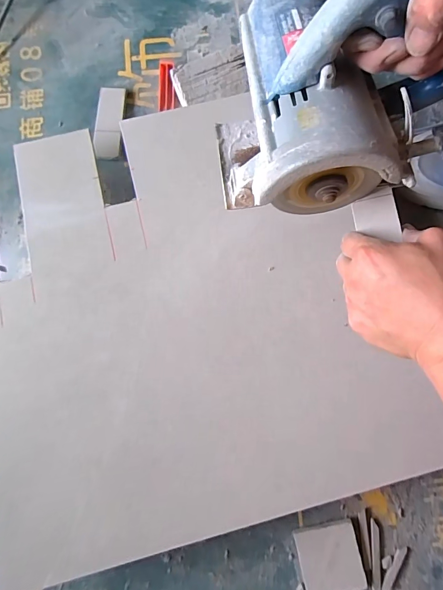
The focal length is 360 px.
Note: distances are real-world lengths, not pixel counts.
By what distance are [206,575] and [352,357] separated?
0.310 metres

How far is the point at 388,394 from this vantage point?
0.393 meters

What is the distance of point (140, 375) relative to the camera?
1.410 ft

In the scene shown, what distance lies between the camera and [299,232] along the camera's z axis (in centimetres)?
42.0

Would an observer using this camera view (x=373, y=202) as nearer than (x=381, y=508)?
Yes

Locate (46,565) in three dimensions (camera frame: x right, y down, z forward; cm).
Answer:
(-17.1, 26.5, 40.7)

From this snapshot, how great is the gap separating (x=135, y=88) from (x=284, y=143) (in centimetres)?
38.0

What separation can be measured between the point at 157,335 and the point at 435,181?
0.399 meters

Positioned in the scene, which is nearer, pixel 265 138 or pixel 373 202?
pixel 265 138

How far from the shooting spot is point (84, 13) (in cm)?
52.4

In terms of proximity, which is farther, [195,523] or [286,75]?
[195,523]

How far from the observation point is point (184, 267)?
43.4 cm

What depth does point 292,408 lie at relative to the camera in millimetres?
398

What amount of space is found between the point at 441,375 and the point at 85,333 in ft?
1.197

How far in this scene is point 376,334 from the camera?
269 mm

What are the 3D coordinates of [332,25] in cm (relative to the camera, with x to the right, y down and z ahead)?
(7.0, -17.0, 19.9)

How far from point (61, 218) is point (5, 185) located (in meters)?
0.148

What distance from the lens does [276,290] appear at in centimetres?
42.2

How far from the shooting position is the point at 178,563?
1.519 ft

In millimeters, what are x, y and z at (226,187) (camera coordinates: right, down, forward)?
(6, -101, 319)

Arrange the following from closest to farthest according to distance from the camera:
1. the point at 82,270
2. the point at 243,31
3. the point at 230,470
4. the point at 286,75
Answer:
the point at 286,75
the point at 243,31
the point at 230,470
the point at 82,270

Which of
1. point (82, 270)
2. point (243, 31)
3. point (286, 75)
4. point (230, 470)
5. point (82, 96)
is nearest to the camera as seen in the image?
point (286, 75)
